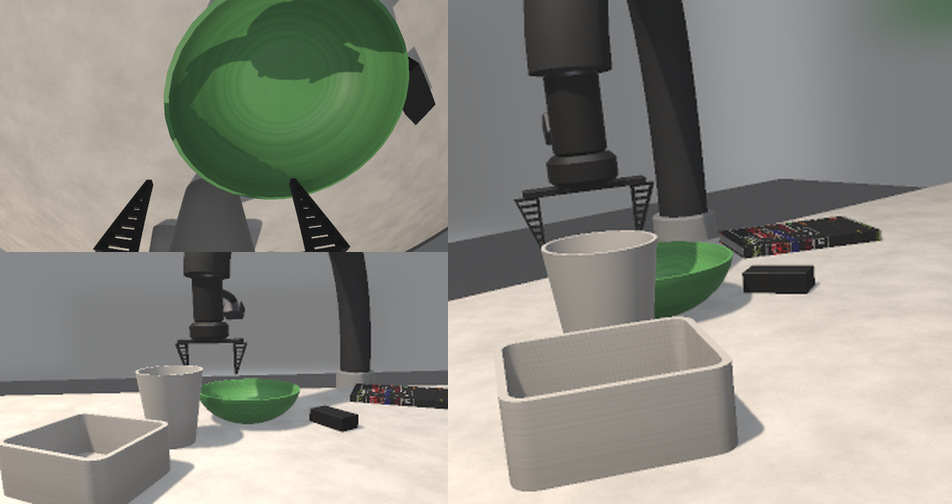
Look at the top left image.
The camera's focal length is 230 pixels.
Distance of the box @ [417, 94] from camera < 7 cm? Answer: nope
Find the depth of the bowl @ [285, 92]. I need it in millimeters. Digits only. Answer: 175
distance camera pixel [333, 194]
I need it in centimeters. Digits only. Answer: 26.3
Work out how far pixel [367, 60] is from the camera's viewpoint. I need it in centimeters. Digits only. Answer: 14.3
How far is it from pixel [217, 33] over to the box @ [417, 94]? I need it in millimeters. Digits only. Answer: 183
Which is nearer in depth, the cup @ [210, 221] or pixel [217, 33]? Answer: pixel [217, 33]
